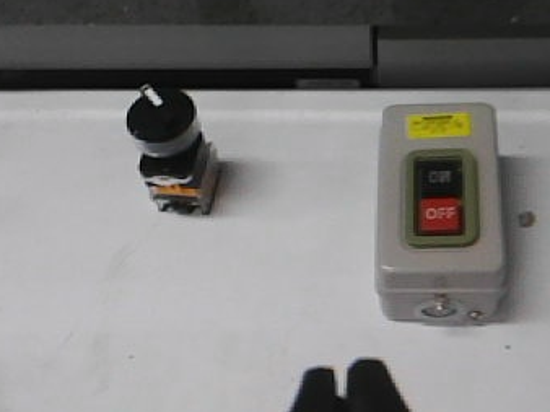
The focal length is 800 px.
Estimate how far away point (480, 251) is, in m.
0.351
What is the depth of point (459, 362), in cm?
37.5
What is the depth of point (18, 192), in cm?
45.2
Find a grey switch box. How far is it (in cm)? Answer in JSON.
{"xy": [438, 202], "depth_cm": 36.4}
